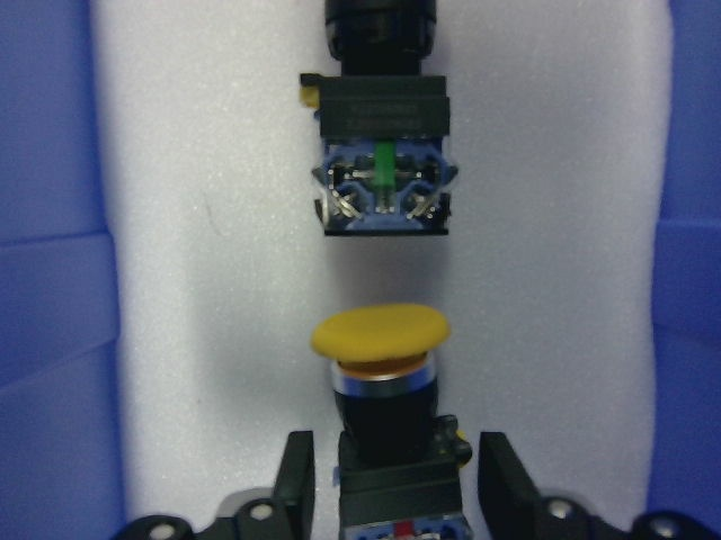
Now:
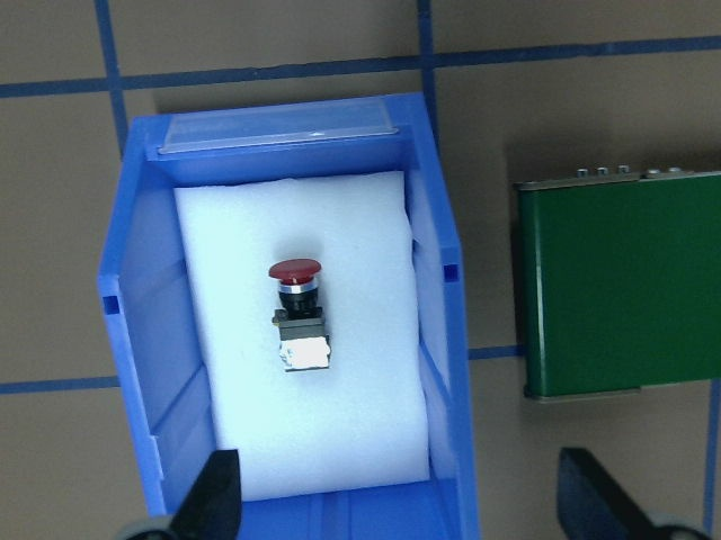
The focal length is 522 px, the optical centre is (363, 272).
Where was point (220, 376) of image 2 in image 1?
[152, 269]
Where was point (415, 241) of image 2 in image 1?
out of view
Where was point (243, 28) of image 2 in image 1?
out of view
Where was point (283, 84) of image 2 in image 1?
out of view
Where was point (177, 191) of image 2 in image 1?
out of view
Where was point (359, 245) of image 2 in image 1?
out of view
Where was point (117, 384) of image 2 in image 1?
out of view
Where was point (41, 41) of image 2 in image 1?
out of view
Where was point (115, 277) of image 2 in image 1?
out of view
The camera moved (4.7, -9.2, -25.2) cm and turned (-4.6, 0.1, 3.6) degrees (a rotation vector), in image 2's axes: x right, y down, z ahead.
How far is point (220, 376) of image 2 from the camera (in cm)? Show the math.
In image 1: (152, 269)
Lens distortion: small
Without the rotation = (152, 269) rotated by (4.6, -0.1, -3.6) degrees = (149, 240)
Shift in y = 240 − 376 = -136 px
Pixels from centre = 240 − 272 = -32 px
Depth = (focal length × move down − pixels from centre × move ahead) / shift = (522 × (-9.2) − (-32) × (-25.2)) / (-136) = (-4802.4 − 806.4) / (-136) = -5608.8 / (-136) = 41.2 cm
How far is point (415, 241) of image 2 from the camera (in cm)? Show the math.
In image 1: out of view, so can't triangulate
Depth by eye ≈ 38.8 cm
